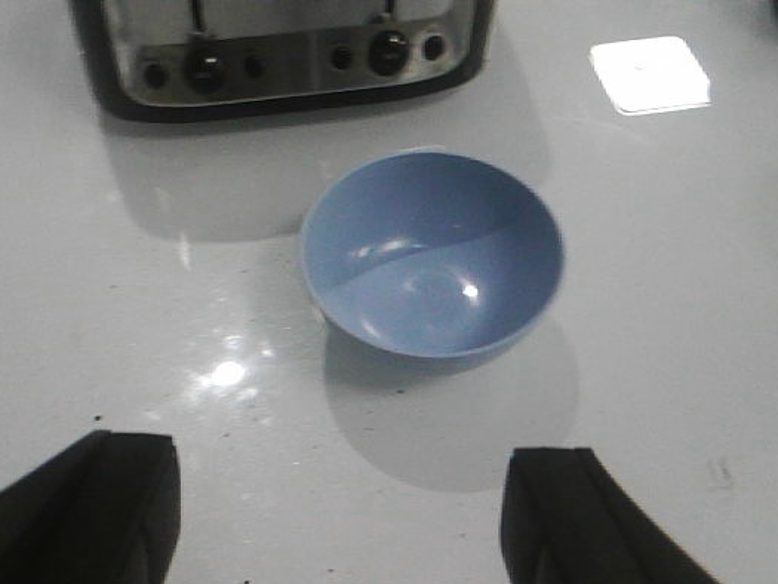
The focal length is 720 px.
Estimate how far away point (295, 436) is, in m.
0.369
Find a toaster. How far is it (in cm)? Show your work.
Location: (166, 60)
Opposite edges: (86, 60), (482, 60)
Size in pixels = 482 - 86 = 396 px
Actual size: about 25.3 cm
Distance = focal length * actual size / size in pixels = 720 * 25.3 / 396 = 46.0 cm
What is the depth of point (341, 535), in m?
0.340
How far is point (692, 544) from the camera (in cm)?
33.7
